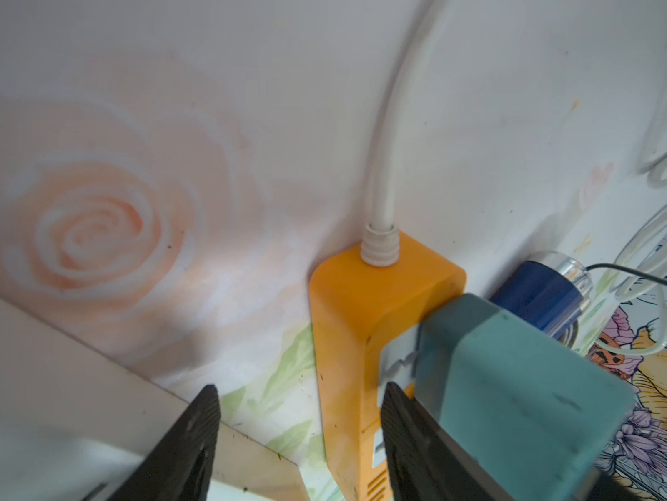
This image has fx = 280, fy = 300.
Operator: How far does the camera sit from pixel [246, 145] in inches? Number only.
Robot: 3.0
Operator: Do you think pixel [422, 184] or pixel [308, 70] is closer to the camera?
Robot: pixel [308, 70]
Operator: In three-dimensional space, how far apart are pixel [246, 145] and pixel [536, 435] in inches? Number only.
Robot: 4.4
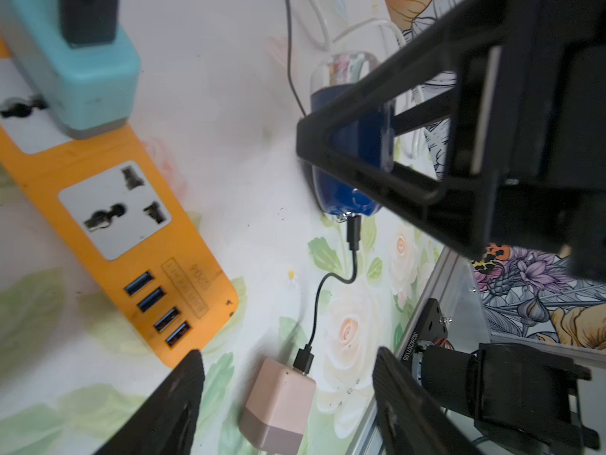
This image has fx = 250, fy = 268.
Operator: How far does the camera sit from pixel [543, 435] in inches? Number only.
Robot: 9.1
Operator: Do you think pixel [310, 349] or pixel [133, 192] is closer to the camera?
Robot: pixel [133, 192]
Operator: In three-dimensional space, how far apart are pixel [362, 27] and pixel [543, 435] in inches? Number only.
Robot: 18.0
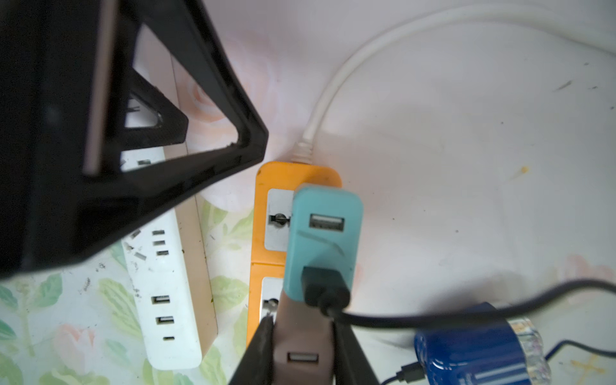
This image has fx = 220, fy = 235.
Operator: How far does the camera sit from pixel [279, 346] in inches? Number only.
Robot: 2.9
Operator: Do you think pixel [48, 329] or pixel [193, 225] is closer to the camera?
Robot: pixel [193, 225]
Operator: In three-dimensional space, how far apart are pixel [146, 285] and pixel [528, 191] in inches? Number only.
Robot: 10.4
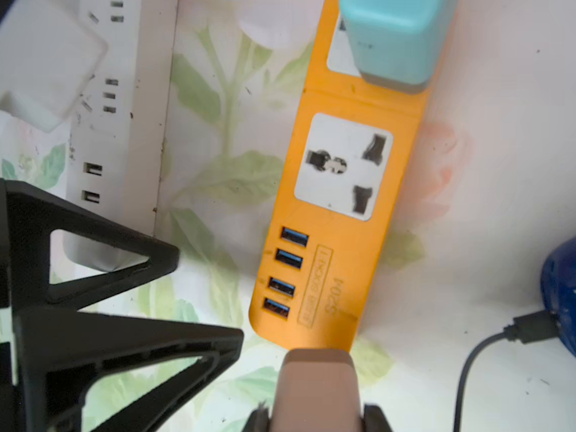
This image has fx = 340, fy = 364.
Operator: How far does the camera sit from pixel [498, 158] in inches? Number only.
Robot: 5.7
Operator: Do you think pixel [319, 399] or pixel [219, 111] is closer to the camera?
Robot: pixel [319, 399]
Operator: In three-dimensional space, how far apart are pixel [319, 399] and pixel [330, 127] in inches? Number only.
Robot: 3.8
